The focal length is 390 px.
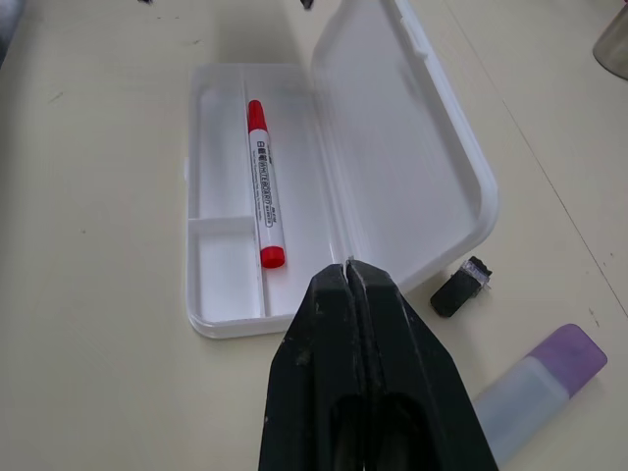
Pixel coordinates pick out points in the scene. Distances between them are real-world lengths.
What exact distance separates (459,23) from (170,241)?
1.185ft

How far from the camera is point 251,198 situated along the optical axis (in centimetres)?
23.7

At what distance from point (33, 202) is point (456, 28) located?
0.391 m

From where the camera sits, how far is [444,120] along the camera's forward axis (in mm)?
158

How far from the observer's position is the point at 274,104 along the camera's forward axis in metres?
0.282

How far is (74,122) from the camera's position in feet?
0.827

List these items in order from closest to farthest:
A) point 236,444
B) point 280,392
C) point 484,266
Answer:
point 280,392, point 236,444, point 484,266

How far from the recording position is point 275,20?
1.120 ft

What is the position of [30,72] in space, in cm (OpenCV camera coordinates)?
(-19.9, -11.8, 27.2)

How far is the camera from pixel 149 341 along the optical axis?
0.620 feet

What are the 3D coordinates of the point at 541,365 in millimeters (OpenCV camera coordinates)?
(119, 66, 197)

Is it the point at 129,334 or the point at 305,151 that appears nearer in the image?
the point at 129,334

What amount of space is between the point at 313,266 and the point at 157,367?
3.74 inches

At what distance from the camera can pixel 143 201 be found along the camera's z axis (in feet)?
0.747

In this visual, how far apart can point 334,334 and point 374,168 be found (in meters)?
0.155

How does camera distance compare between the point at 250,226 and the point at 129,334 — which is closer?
the point at 129,334

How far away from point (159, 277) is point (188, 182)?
6.2 cm

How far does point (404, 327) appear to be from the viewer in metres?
0.068

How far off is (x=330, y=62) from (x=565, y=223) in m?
0.199

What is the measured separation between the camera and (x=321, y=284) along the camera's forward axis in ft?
0.265

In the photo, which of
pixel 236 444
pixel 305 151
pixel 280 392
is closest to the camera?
pixel 280 392

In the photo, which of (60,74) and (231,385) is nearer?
(231,385)

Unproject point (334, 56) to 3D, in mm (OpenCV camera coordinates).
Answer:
(16, -121, 258)
